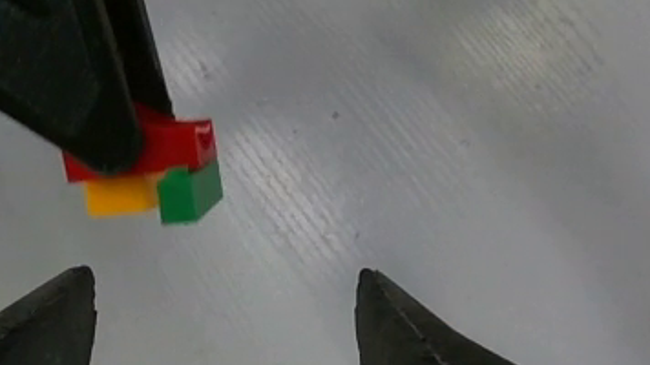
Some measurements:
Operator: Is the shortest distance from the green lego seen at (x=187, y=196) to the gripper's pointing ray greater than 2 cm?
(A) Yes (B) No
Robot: (B) No
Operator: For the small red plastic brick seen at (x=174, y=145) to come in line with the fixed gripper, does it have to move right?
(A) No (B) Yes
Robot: (B) Yes
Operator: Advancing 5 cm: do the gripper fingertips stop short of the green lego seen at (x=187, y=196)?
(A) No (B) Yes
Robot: (A) No
